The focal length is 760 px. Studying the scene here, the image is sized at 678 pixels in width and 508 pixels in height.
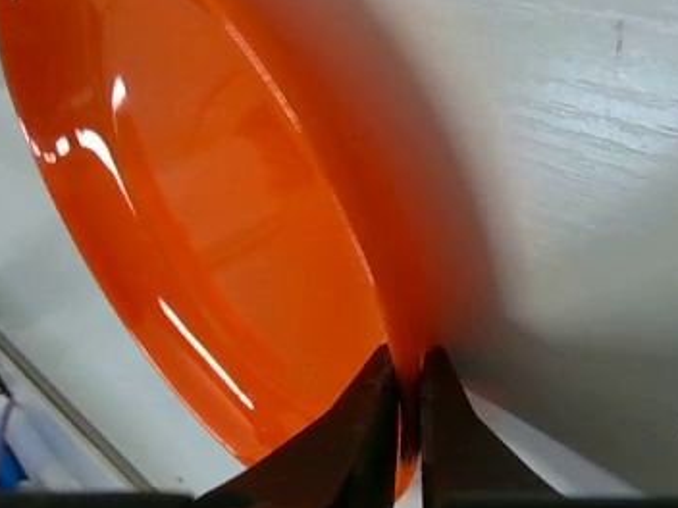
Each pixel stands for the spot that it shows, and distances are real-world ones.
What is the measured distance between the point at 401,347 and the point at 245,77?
0.061 m

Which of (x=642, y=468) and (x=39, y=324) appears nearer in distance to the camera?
(x=642, y=468)

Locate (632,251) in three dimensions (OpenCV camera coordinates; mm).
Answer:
(39, 0, 97)

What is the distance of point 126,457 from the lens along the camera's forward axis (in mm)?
471

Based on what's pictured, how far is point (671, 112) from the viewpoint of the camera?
0.083 meters

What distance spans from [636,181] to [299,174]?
7.4 centimetres

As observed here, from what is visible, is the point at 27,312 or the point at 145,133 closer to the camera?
the point at 145,133

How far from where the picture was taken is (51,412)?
0.545m

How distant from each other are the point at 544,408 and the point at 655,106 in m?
0.063

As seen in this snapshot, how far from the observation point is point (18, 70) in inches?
8.14

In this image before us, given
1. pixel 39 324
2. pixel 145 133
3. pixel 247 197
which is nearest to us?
pixel 247 197

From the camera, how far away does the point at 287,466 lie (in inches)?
3.44

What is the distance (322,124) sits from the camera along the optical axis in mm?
127

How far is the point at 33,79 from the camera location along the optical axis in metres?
0.209

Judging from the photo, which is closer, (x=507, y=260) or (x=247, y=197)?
(x=507, y=260)

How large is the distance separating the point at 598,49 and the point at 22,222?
0.329m

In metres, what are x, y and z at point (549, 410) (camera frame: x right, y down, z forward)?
(0.037, 0.027, 0.128)

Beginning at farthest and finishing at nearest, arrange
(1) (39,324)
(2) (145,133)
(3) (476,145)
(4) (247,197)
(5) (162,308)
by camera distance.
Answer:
(1) (39,324)
(5) (162,308)
(2) (145,133)
(4) (247,197)
(3) (476,145)

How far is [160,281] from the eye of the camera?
23.2cm

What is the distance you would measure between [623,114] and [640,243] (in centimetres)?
1.8

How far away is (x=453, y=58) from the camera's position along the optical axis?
0.350 ft

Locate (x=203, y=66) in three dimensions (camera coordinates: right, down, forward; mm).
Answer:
(-27, -39, 161)

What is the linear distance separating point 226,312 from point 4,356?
45.1 centimetres
